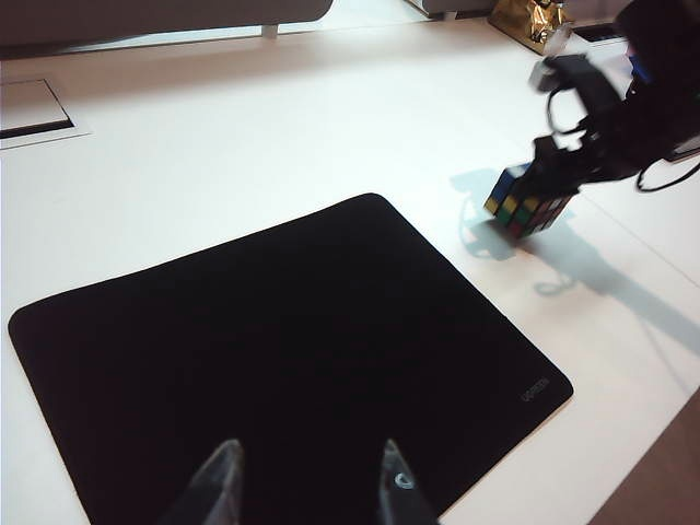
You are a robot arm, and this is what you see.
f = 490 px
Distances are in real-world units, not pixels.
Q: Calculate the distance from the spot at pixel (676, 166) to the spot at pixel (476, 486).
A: Approx. 67 centimetres
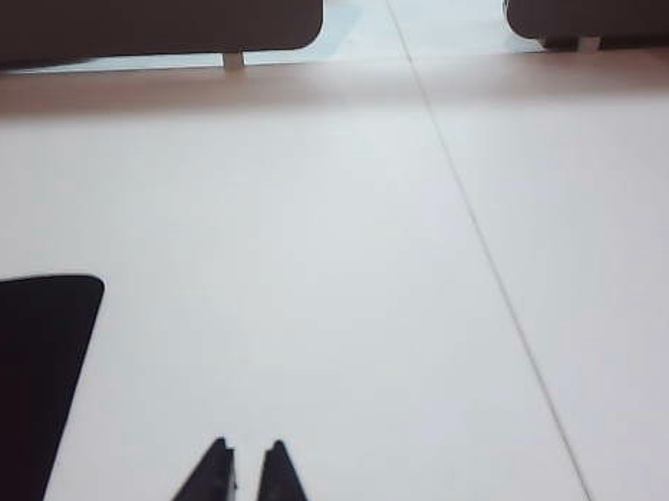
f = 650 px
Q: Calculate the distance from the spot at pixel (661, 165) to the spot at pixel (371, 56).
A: Approx. 34 centimetres
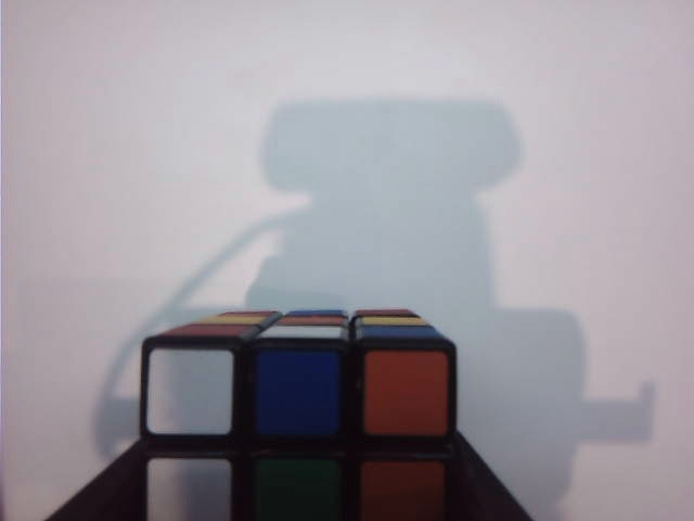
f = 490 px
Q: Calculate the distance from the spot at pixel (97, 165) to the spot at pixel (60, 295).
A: Approx. 4 centimetres
